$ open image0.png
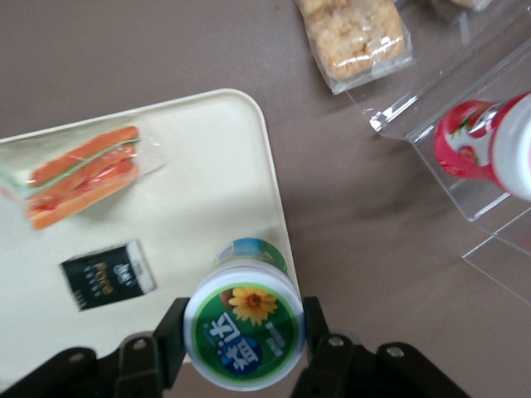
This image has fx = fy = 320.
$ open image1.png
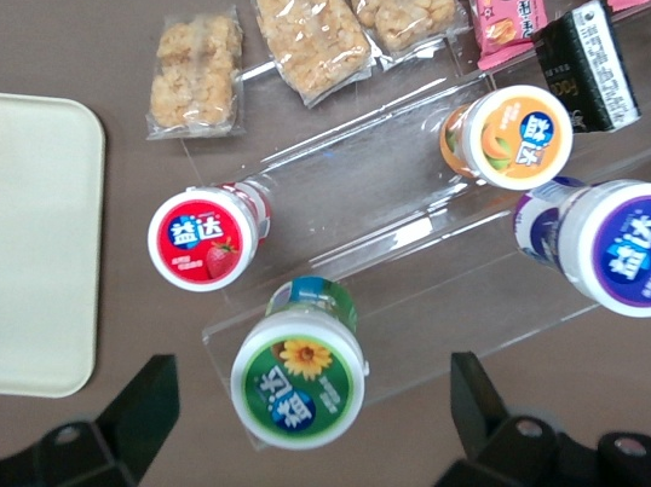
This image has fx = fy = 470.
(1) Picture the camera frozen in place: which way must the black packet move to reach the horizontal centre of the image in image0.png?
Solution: right
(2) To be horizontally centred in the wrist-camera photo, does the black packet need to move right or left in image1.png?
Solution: left
